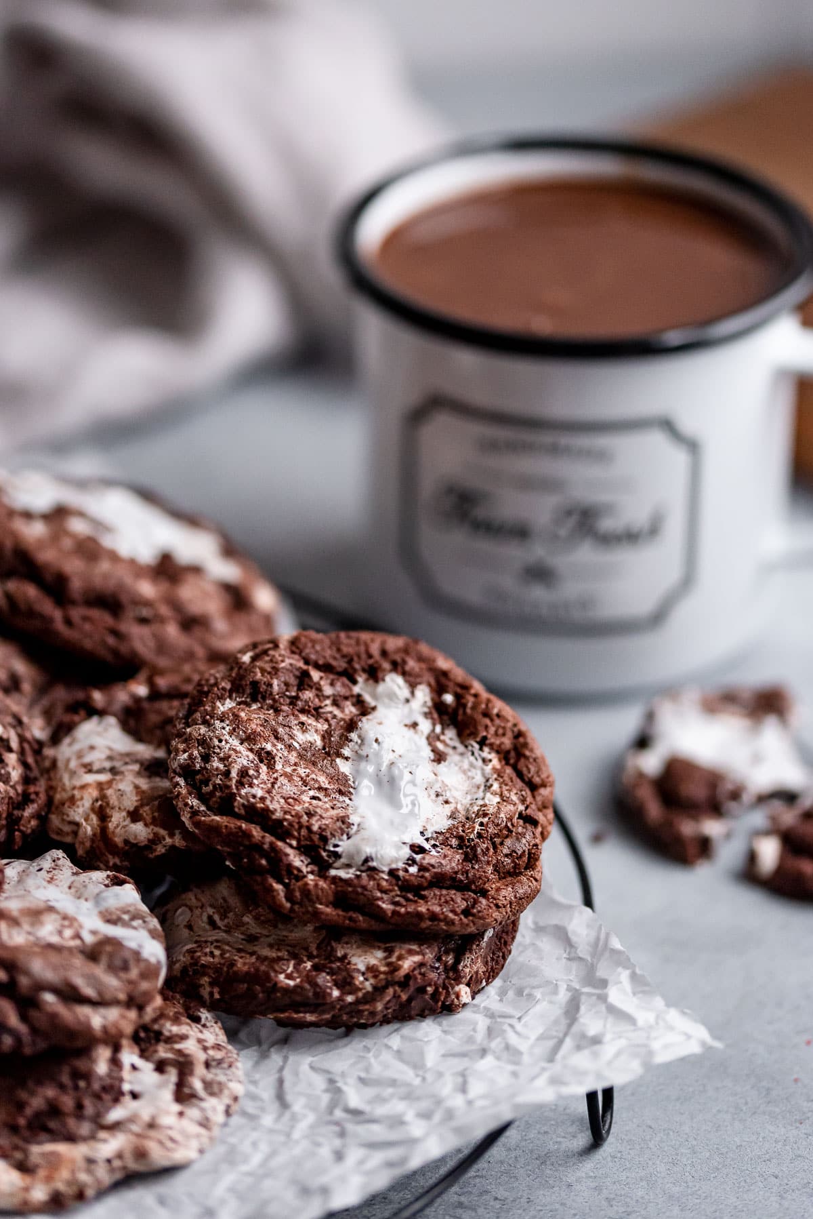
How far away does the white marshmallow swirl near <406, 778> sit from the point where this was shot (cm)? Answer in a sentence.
The distance between the lens and the white marshmallow swirl near <406, 778> is 40.2 cm.
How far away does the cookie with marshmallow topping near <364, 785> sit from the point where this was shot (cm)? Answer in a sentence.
The distance between the lens and the cookie with marshmallow topping near <364, 785> is 40.1 cm.
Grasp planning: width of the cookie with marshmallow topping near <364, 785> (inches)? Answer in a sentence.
To grasp the cookie with marshmallow topping near <364, 785>, the gripper must open about 2.7 in.
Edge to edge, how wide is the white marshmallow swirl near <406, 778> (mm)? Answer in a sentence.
The breadth of the white marshmallow swirl near <406, 778> is about 29 mm.
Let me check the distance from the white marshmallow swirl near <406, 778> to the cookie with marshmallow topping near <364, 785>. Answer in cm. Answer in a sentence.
The actual distance between the white marshmallow swirl near <406, 778> and the cookie with marshmallow topping near <364, 785> is close to 0.8 cm.
